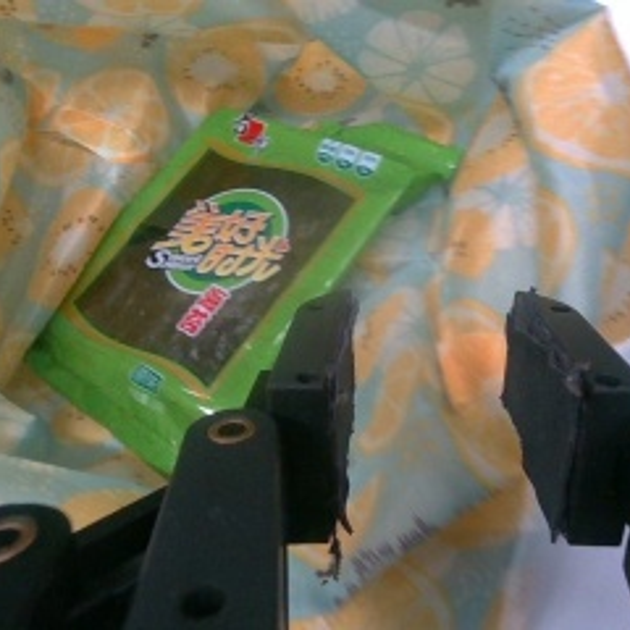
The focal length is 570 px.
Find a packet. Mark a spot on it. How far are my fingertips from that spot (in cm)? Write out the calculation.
Where the fingertips would meet: at (419, 348), depth: about 11.2 cm
Packet: at (245, 229), depth: about 21.5 cm
Ahead = object depth - fingertip depth = 21.5 - 11.2 = 10.3 cm
Right of the fingertips: about -5.7 cm
Down from the fingertips: about -3.8 cm
Distance = sqrt(ahead^2 + right^2 + down^2) = sqrt(10.3^2 + (-5.7)^2 + (-3.8)^2) = 12.4 cm
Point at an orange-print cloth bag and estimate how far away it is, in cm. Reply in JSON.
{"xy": [38, 98], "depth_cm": 22.6}
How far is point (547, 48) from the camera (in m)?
0.166
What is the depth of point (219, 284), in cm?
20.3
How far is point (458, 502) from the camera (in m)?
0.125
